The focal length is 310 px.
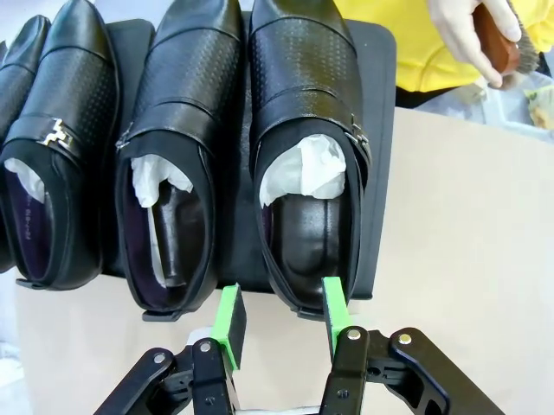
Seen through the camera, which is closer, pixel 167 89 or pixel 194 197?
pixel 167 89

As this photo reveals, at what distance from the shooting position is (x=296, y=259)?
194mm

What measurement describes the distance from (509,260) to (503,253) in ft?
0.05

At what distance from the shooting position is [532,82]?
1.20 m

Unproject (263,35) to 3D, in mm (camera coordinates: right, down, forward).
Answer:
(-10, -128, 203)

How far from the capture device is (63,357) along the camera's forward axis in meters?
0.33

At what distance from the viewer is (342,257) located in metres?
0.19

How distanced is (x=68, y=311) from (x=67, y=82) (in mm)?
294

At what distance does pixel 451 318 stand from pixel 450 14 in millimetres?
338

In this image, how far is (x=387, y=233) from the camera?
0.34 meters

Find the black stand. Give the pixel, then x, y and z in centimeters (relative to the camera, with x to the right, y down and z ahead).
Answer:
(381,130), at (8.9, -7.0, 25.3)

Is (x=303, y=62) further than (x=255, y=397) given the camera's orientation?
No

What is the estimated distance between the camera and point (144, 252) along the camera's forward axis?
0.716 ft

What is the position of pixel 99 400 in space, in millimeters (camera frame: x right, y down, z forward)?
(-245, 258, 326)

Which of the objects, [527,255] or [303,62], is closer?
[303,62]

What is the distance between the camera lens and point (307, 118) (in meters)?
0.17

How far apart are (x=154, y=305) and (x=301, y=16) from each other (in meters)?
0.23

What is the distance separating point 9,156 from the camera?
168mm
